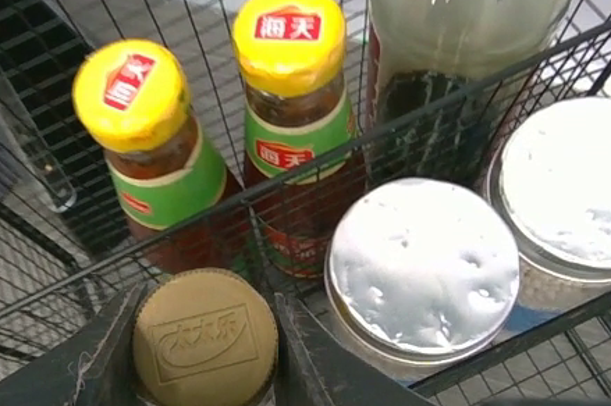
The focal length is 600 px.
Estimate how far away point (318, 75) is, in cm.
17.2
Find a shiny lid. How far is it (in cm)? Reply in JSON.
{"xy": [130, 95], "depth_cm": 17.1}
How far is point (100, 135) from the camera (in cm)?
17.3
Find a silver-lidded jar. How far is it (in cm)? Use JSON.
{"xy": [421, 266], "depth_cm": 18.3}
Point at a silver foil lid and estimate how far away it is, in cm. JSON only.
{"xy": [601, 182], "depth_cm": 18.0}
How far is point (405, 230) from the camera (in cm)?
18.7
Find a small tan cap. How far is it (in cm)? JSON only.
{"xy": [203, 335], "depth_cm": 11.5}
